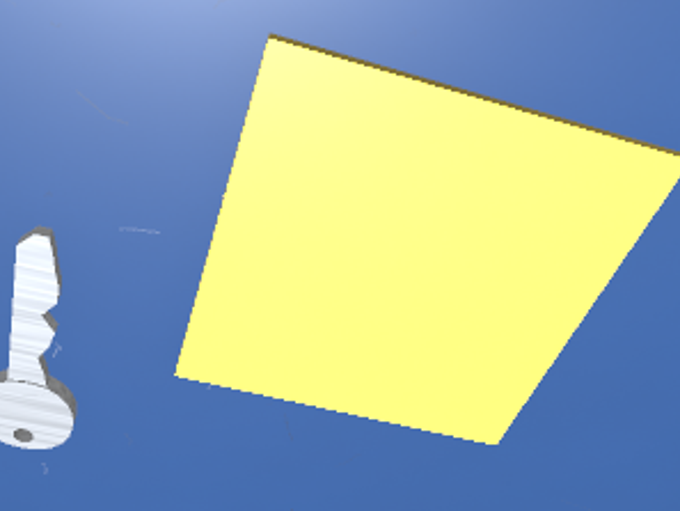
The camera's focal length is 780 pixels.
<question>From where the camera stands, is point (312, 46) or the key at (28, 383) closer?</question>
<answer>point (312, 46)</answer>
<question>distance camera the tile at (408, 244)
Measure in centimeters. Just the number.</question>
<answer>13.0</answer>
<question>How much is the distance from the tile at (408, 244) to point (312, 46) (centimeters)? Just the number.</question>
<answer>3.6</answer>
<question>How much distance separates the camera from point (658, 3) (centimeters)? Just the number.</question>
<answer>11.3</answer>
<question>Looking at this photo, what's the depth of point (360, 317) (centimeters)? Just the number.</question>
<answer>13.8</answer>
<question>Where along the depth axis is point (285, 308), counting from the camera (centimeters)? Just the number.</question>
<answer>13.6</answer>
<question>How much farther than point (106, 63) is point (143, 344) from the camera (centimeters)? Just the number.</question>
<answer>3.0</answer>
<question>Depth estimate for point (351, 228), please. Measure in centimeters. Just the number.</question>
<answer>12.7</answer>
